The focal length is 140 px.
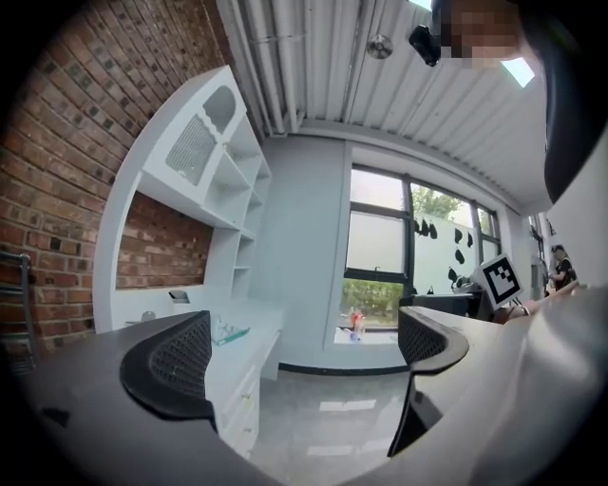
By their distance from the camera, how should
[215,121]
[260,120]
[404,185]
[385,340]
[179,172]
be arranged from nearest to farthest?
[179,172] < [215,121] < [385,340] < [260,120] < [404,185]

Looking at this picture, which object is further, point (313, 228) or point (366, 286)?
point (366, 286)

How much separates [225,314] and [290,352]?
878 mm

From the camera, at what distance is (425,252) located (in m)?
1.64

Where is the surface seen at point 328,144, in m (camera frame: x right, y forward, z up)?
(0.263, 1.589, 1.220)

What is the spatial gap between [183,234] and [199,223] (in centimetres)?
16.3

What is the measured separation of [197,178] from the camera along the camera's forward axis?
1.566 ft

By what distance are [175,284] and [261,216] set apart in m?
0.85

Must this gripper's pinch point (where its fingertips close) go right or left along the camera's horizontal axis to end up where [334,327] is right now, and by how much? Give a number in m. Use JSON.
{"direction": "right", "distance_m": 0.252}

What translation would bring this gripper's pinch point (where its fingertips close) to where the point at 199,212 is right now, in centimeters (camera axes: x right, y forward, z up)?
(-54.6, 50.3, 20.4)

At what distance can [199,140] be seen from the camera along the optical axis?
0.43 m

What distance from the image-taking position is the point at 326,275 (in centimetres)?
131.6

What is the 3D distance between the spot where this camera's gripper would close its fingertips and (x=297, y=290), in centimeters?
123.4

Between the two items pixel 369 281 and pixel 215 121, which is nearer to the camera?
pixel 215 121

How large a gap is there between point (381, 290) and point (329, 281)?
77.6cm

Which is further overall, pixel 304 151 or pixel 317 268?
pixel 304 151

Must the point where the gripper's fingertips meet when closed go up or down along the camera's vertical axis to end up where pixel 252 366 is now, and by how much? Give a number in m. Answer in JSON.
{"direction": "down", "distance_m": 0.385}

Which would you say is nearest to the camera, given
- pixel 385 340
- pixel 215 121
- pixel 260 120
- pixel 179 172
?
pixel 179 172

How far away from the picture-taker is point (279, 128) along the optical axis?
4.380 ft

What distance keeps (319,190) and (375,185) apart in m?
0.92

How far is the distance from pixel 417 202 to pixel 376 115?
1.31 m

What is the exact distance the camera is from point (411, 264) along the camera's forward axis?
5.050 ft

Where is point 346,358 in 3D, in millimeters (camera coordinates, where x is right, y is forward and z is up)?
(382, 1159, -1138)

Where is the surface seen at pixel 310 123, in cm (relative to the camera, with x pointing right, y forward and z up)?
(3.8, 151.8, 149.8)

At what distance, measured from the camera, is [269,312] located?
34.25 inches

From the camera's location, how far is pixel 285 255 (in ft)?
4.33

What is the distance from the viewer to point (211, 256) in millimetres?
908
